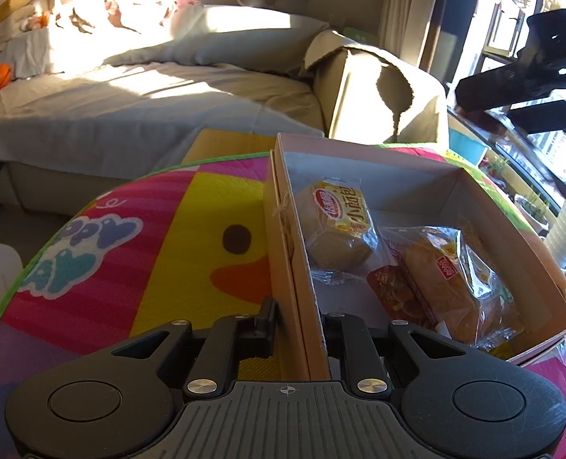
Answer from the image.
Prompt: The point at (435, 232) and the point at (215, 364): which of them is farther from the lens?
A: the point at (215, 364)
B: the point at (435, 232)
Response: B

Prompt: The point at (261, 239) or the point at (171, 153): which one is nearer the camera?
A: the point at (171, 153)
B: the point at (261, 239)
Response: B

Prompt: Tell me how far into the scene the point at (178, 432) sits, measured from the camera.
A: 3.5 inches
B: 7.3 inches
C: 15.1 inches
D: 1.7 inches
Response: D

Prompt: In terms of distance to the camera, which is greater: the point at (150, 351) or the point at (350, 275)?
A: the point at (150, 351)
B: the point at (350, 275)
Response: B

